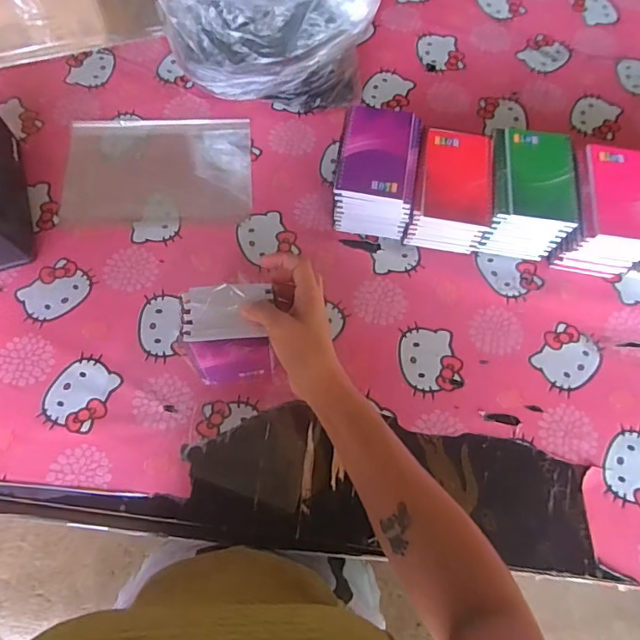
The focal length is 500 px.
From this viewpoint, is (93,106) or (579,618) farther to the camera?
(579,618)

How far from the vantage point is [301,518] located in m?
0.54

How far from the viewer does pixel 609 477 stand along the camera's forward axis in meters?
0.59

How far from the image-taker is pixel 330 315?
0.62m

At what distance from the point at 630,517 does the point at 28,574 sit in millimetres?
1403

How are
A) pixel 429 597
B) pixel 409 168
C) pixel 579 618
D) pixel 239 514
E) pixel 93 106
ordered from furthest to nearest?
pixel 579 618 > pixel 93 106 > pixel 409 168 > pixel 239 514 > pixel 429 597

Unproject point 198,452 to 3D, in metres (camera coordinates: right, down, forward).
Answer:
(-0.136, 0.146, 0.554)

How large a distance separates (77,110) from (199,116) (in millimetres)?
184

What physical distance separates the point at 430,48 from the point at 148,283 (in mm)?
589

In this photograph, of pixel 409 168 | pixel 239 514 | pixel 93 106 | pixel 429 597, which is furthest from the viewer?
pixel 93 106

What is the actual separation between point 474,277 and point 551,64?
0.43 meters

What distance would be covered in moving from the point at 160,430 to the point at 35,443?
0.447ft

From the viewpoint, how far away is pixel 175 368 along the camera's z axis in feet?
1.93

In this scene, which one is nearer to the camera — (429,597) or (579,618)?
(429,597)

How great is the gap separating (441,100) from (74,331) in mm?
622

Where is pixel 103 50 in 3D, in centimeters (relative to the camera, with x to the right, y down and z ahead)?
(-34.3, -42.8, 75.4)

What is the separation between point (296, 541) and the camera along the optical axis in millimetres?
537

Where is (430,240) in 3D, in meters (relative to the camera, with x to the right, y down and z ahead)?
(0.142, -0.104, 0.640)

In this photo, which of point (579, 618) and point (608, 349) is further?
point (579, 618)

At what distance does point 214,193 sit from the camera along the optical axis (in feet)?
2.20

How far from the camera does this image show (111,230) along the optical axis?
2.105 feet

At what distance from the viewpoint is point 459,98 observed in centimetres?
75.9

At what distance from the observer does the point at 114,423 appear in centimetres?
56.0
